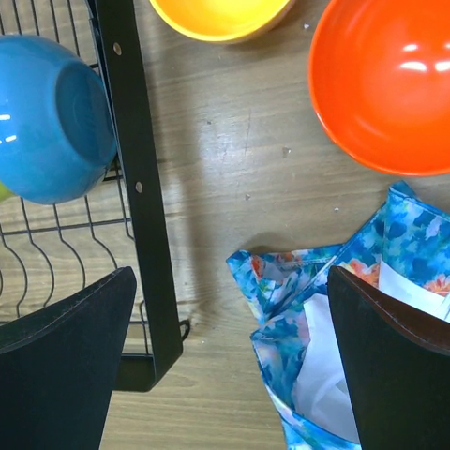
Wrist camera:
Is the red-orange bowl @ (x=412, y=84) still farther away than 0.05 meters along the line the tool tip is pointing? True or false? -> true
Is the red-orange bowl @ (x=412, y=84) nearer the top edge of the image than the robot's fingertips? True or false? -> true
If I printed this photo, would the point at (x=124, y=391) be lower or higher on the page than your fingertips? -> lower
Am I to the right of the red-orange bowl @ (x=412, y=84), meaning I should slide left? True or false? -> false
